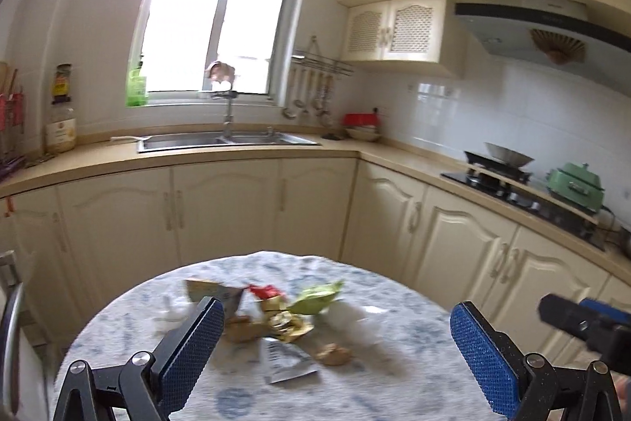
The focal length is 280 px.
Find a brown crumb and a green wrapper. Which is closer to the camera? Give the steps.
Brown crumb: pixel (334, 354), depth ≈ 28.3 cm
Green wrapper: pixel (317, 297), depth ≈ 33.8 cm
Comparison: 28.3 < 33.8
Answer: brown crumb
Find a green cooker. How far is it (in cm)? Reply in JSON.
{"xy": [575, 185], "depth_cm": 68.3}
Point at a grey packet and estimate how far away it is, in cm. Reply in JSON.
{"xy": [287, 364], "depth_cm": 27.5}
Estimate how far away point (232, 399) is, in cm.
21.7
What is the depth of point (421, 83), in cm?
152.7
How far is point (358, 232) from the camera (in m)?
1.401
